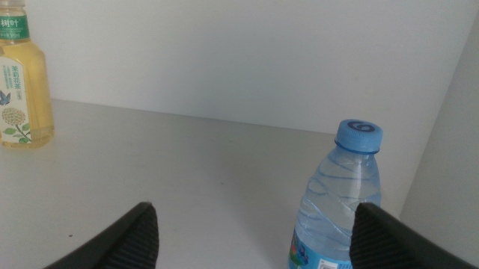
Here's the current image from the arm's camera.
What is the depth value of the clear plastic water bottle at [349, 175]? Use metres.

0.244

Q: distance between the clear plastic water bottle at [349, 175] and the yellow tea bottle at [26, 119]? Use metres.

0.429

